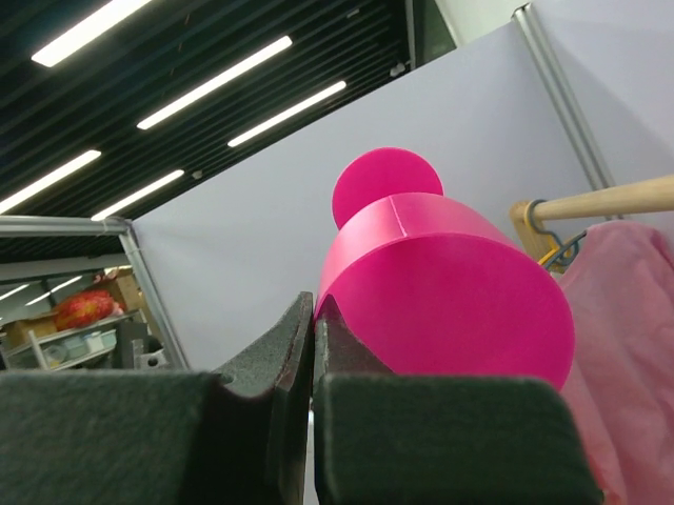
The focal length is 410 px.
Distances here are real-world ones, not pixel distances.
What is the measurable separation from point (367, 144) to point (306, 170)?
14.6 centimetres

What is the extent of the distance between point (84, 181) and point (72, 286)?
1.580 meters

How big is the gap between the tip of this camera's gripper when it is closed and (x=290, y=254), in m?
0.806

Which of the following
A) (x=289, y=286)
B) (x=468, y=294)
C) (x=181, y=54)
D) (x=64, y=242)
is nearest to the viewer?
(x=468, y=294)

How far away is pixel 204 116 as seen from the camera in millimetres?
3063

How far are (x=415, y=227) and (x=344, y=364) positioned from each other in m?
0.053

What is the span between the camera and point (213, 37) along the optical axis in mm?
2310

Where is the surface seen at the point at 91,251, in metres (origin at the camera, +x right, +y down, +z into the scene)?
(-2.630, 0.024, 4.402)

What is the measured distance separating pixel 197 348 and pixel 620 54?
1029 millimetres

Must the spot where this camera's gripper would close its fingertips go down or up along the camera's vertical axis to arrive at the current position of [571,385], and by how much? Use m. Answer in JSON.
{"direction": "down", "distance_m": 0.178}

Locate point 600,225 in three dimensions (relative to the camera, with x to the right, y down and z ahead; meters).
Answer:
(0.440, -0.040, 0.670)

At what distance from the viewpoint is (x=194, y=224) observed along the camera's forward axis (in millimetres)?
1000

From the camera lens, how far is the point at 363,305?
169mm

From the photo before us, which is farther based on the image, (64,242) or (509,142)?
(64,242)

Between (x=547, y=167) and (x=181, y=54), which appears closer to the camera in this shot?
(x=547, y=167)

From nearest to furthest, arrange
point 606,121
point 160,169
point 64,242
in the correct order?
1. point 606,121
2. point 160,169
3. point 64,242

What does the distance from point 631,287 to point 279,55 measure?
8.643 feet

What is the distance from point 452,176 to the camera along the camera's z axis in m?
0.865

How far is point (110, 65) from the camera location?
220.8 cm

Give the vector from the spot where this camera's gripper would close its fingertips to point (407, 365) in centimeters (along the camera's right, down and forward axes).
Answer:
(3.6, 2.7, 1.6)

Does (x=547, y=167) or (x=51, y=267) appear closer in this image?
(x=547, y=167)

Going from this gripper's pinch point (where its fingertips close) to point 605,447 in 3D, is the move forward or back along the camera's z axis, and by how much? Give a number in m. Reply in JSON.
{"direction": "forward", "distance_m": 0.431}

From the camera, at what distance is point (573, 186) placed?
2.697 feet

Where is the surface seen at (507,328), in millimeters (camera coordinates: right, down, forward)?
(63, 29, 149)

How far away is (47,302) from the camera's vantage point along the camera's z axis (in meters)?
4.085

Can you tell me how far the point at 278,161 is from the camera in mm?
942

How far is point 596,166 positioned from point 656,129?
190mm
